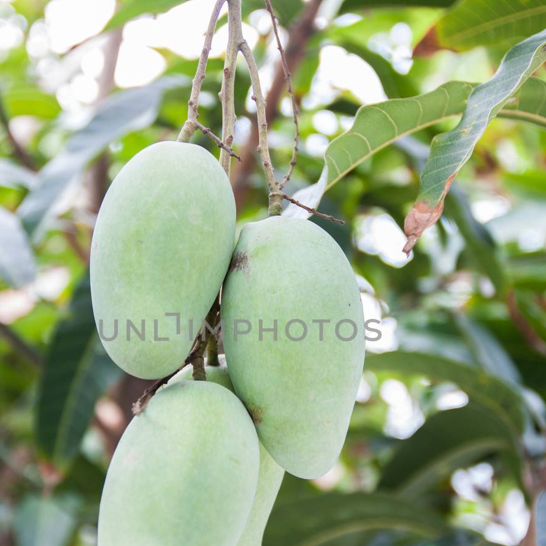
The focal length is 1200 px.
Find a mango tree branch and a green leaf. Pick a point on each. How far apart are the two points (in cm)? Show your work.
Mango tree branch: pixel (262, 130), depth ≈ 54.2 cm
Green leaf: pixel (452, 104), depth ≈ 65.6 cm
Gap in the image plane ≈ 11.1 cm
Depth gap = 65.6 - 54.2 = 11.4 cm
Distance = √(gap in the image plane² + depth gap²) = √(11.1² + 11.4²) = 15.9 cm
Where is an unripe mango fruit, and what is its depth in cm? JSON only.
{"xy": [174, 508], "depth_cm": 49.6}
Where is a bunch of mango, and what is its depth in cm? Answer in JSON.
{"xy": [240, 400], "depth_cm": 53.0}
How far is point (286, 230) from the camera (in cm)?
53.3
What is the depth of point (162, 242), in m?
0.517
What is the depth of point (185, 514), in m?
0.495
